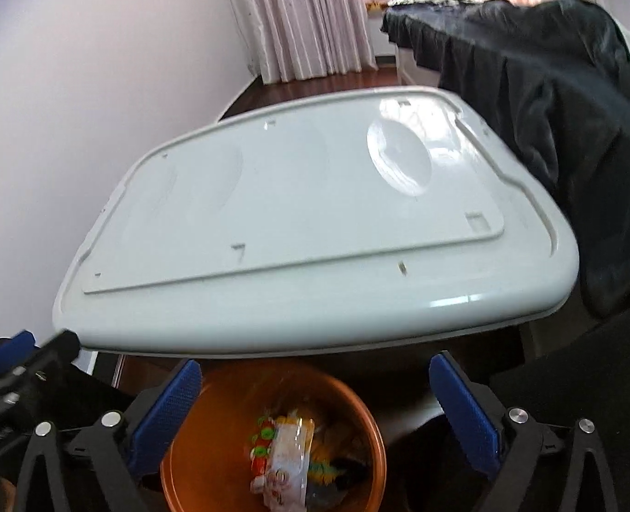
Please report the distance between the lens and pixel [235, 391]. Give it in centimeters. Round it.
32 centimeters
Please report the distance between the lens and pixel [187, 498]. Give it in centimeters. Round it.
21 centimeters
Please report the distance between the lens and pixel [422, 165]. Give it in centimeters. Round it.
30 centimeters
